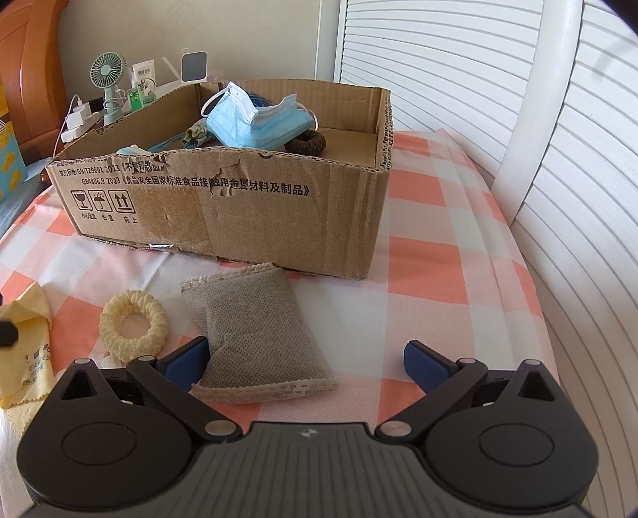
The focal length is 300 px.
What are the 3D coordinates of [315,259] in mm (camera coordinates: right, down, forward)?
(3, -9, 172)

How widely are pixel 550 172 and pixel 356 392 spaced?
28.4 centimetres

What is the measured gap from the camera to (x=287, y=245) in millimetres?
168

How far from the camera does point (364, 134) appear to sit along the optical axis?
32.9 cm

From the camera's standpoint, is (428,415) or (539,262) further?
(539,262)

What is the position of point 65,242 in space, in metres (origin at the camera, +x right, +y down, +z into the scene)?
(-0.229, -0.029, 0.206)

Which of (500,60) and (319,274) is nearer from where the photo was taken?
(319,274)

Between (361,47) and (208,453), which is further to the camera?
(361,47)

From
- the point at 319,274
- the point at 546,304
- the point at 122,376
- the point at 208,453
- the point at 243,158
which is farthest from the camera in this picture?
the point at 546,304

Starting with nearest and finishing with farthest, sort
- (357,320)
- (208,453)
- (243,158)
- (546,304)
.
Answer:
(208,453) < (243,158) < (357,320) < (546,304)

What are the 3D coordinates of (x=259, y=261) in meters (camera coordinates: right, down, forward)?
(-0.032, -0.007, 0.184)

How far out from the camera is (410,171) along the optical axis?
0.954 ft

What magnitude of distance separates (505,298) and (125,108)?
92.2 centimetres

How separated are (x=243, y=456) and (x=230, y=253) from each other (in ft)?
0.491

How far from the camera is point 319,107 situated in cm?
32.7

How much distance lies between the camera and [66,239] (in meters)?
0.208

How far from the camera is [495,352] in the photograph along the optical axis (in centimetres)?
14.8

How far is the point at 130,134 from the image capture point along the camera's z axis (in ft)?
0.791

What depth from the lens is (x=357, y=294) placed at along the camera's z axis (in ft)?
0.586

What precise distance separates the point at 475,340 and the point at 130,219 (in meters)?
0.239

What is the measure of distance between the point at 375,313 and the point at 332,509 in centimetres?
13.9

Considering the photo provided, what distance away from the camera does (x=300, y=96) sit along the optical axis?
31.9 centimetres
